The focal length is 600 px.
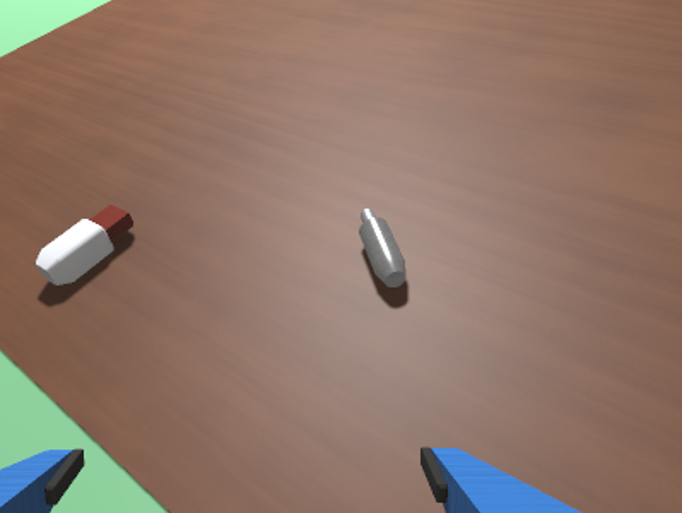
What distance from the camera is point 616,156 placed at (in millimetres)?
257

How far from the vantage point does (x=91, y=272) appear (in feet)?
0.825

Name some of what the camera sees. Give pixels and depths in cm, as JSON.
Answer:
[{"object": "plug", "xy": [382, 248], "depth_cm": 21.9}]

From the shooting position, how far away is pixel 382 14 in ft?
1.331

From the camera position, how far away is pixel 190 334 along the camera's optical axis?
0.710 ft

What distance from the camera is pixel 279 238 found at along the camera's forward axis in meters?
0.250

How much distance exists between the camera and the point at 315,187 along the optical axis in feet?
0.897

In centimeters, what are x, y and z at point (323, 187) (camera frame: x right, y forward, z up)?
(-0.9, 27.2, 3.1)

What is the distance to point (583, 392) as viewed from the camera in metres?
0.178

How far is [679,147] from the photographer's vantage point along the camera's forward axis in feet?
0.838

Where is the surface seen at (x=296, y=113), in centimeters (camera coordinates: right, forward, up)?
(-2.5, 32.6, 7.6)
